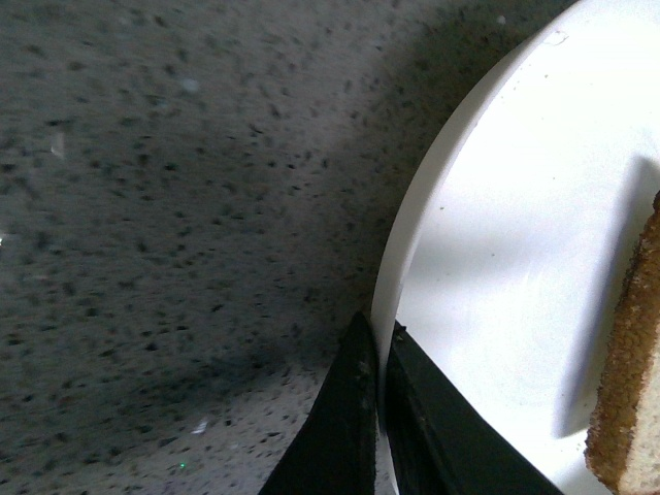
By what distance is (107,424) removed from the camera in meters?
0.085

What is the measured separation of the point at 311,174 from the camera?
9.5 cm

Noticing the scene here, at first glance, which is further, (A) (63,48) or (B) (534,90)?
(B) (534,90)

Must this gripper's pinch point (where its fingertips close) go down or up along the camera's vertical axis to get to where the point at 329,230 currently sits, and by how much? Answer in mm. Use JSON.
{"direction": "up", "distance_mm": 24}

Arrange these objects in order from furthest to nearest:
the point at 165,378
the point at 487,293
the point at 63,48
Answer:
the point at 487,293
the point at 165,378
the point at 63,48

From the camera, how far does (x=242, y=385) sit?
0.099 metres

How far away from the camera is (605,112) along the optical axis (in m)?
0.124

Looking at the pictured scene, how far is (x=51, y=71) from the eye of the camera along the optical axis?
0.218ft

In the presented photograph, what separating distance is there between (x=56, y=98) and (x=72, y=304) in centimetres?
3.6

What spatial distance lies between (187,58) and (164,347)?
0.058m

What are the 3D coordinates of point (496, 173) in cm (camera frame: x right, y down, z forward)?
(4.5, -2.1, 11.0)

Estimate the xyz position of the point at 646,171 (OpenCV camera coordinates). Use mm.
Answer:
(109, -28, 140)

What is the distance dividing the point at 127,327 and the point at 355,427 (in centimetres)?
5.0

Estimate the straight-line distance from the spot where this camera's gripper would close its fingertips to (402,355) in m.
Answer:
0.019

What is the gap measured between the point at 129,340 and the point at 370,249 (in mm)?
60

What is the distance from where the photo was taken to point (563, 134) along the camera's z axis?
119 millimetres

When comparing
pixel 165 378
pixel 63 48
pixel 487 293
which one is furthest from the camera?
pixel 487 293

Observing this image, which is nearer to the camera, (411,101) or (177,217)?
(177,217)

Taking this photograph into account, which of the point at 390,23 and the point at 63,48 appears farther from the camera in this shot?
the point at 390,23

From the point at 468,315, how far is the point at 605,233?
64 millimetres

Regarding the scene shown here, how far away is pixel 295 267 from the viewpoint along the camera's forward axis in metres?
0.099

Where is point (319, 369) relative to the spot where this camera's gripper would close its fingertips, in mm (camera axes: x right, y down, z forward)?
(-13, 13, 8)

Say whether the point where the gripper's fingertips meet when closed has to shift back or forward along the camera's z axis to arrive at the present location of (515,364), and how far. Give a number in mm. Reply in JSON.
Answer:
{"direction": "forward", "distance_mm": 30}

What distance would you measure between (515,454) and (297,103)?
0.252 ft

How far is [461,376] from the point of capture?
12.0 cm

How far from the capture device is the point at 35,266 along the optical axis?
72mm

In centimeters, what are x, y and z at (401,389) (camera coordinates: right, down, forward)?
(1.3, 2.5, 7.5)
